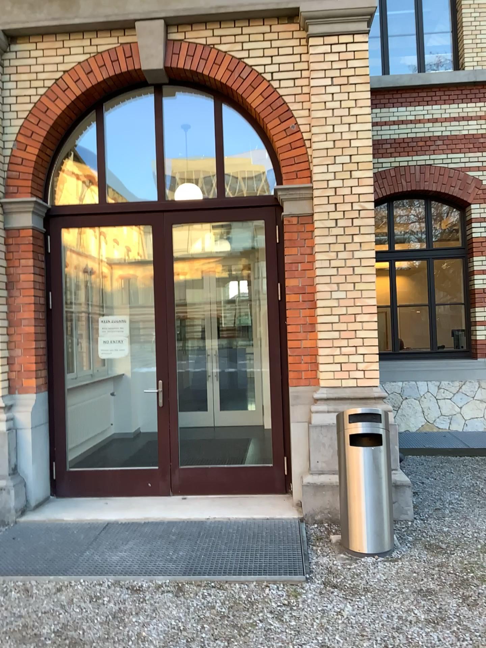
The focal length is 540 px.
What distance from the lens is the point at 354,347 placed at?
4688mm

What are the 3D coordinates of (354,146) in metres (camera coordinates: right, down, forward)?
(0.99, -1.49, 4.73)

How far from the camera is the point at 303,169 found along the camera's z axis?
4836 mm

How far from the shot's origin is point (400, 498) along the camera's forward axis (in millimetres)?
4645

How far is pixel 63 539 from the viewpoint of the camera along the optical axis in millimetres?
4125

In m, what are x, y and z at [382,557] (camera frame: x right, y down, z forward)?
(0.98, 1.67, 3.76)

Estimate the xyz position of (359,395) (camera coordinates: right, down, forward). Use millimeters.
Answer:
(999, 663, 4594)

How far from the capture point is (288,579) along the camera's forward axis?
11.3 ft

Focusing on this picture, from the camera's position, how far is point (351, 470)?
151 inches

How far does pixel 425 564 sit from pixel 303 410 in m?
1.54

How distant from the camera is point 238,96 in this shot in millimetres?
4984

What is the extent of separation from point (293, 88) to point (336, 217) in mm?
1264

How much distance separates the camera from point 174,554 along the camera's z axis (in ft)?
12.6

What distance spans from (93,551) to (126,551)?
0.24 metres

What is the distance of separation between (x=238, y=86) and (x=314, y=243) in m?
1.62

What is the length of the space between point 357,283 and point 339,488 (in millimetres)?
1744

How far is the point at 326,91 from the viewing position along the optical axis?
15.6ft
